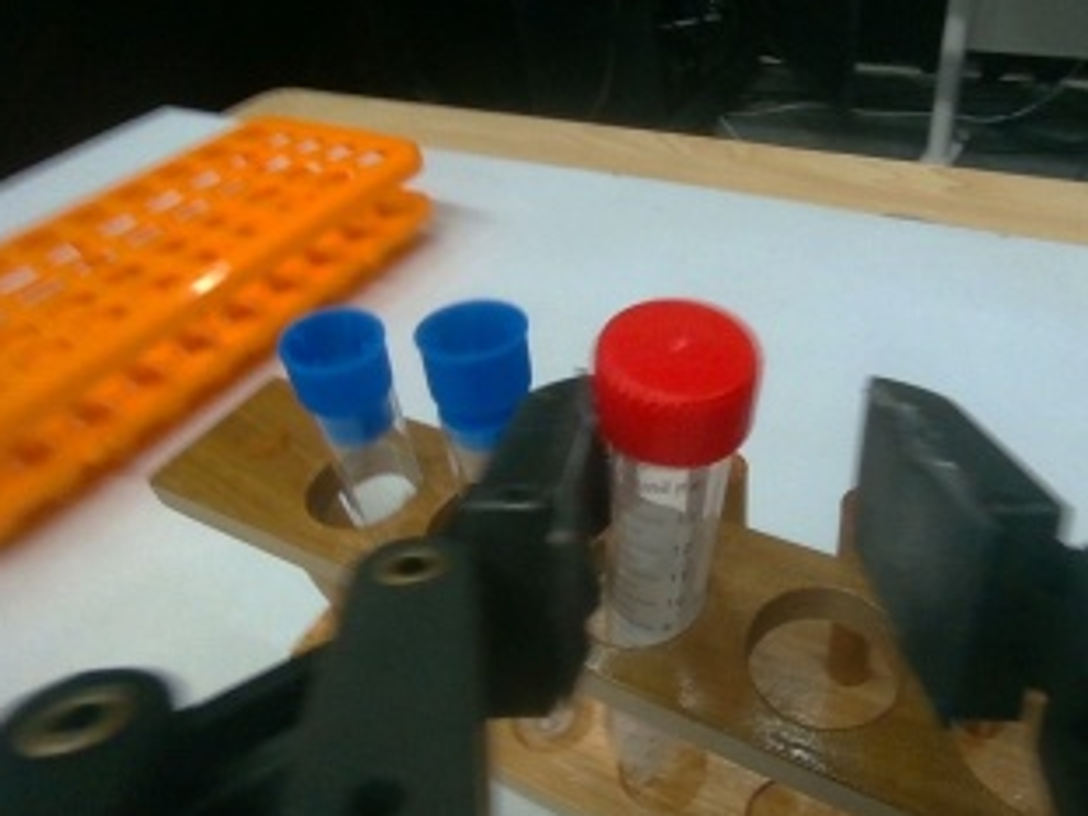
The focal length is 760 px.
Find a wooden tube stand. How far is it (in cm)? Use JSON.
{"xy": [781, 688], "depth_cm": 11.1}
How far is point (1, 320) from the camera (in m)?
0.28
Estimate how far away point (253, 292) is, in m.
0.32
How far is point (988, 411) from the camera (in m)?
0.26
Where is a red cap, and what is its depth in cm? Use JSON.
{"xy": [676, 362], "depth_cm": 7.6}
